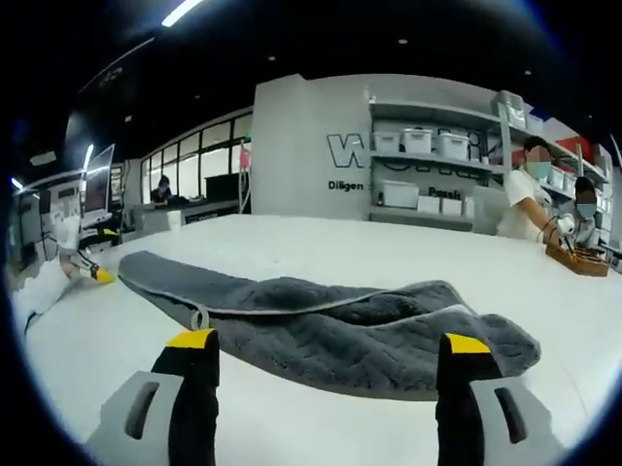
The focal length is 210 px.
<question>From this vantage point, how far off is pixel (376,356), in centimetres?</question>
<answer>15.5 centimetres.</answer>
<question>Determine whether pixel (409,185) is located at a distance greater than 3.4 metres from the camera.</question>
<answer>No.</answer>
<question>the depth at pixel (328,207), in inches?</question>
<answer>107.5 inches.</answer>
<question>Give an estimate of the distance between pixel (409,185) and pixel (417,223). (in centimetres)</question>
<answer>56.4 centimetres.</answer>
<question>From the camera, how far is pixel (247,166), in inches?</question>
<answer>101.6 inches.</answer>
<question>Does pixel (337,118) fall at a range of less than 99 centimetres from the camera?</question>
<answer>No.</answer>
